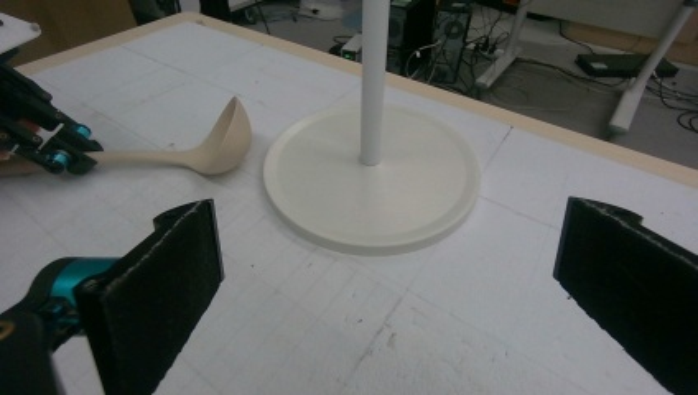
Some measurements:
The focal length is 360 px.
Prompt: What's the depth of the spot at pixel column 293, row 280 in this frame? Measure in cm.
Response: 27.0 cm.

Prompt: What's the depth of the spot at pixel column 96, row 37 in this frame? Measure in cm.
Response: 171.6 cm.

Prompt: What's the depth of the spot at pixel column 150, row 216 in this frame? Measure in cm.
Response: 31.5 cm.

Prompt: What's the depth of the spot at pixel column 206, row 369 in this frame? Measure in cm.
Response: 22.5 cm.

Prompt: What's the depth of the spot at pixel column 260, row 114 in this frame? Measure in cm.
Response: 43.1 cm.

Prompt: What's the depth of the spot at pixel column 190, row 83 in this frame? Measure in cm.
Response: 48.6 cm.

